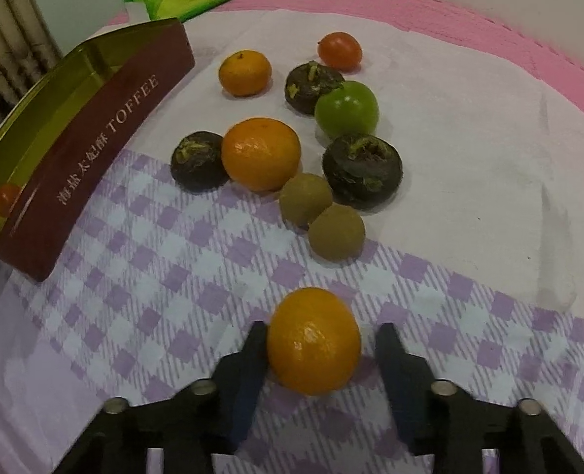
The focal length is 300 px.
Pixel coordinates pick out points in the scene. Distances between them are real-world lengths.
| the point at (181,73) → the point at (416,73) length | 7.9 inches |
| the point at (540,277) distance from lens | 4.8 inches |
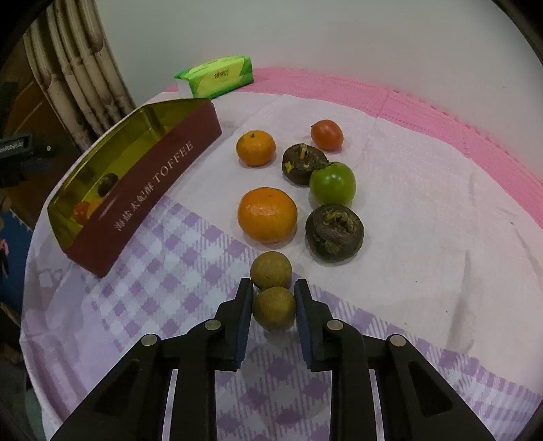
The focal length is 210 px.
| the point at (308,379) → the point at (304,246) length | 3.5 inches |
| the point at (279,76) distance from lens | 14.8 inches |
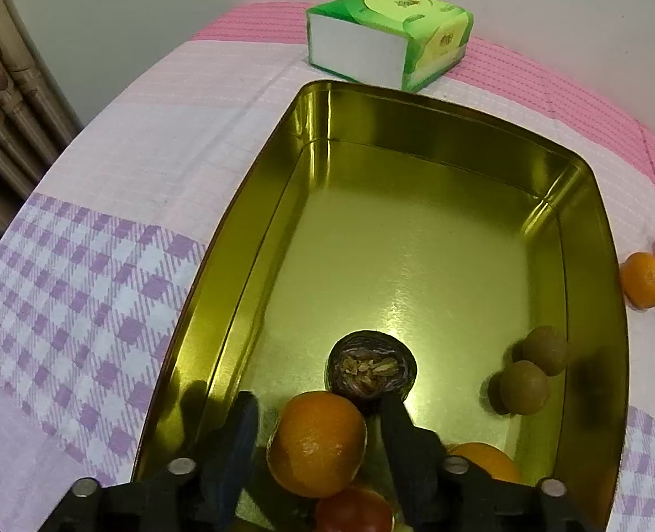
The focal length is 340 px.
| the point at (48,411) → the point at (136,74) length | 28.3 inches |
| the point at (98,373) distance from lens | 5.6 inches |
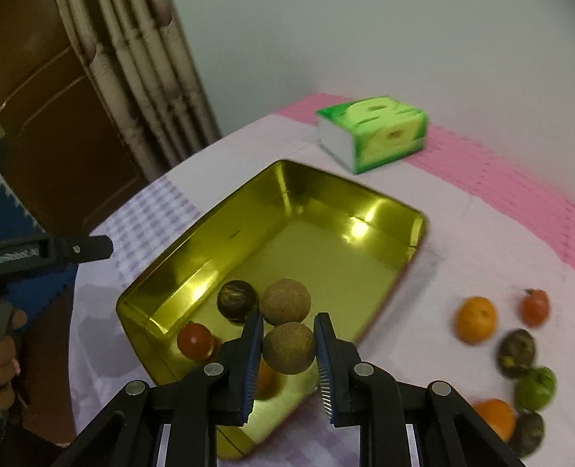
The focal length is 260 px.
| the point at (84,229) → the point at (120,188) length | 11.4 inches |
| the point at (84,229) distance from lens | 40.7 inches |
